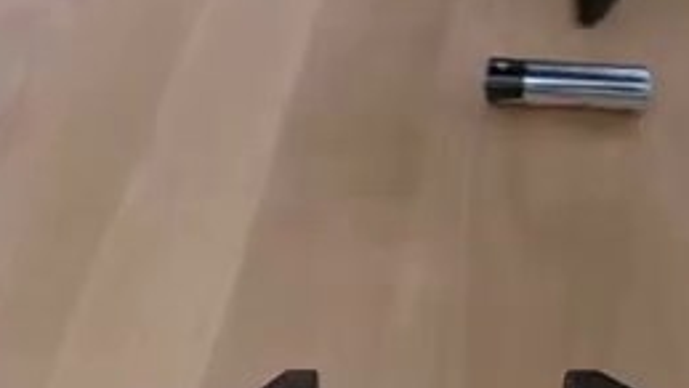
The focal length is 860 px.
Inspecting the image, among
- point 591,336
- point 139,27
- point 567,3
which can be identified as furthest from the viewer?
point 139,27

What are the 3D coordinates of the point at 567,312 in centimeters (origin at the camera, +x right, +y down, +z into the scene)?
(6.0, 3.2, 22.9)

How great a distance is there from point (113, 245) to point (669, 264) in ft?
0.538

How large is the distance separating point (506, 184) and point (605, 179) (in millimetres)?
29

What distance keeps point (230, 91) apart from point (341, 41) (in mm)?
43

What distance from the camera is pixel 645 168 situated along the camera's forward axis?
25.2 centimetres

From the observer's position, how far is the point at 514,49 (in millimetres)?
289

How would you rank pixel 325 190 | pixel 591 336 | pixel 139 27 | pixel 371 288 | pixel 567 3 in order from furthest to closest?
pixel 139 27
pixel 567 3
pixel 325 190
pixel 371 288
pixel 591 336

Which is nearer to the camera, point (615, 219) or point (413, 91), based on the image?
point (615, 219)

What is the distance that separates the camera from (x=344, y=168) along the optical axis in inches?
10.65

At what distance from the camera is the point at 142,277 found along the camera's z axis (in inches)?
10.18

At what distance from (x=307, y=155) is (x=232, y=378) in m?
0.078

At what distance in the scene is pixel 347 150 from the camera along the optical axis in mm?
275

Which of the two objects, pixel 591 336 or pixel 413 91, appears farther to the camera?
pixel 413 91

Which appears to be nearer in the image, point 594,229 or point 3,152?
point 594,229

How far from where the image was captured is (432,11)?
1.001ft

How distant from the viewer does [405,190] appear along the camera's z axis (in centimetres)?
26.2

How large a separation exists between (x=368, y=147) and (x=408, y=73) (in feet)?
0.108

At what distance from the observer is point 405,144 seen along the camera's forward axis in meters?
0.272

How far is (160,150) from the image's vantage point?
0.287 m

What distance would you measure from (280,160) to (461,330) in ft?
0.275

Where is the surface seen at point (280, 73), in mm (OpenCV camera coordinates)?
(-21, -41, 299)

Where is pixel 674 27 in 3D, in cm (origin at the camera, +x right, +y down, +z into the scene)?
(10.8, -5.4, 28.3)
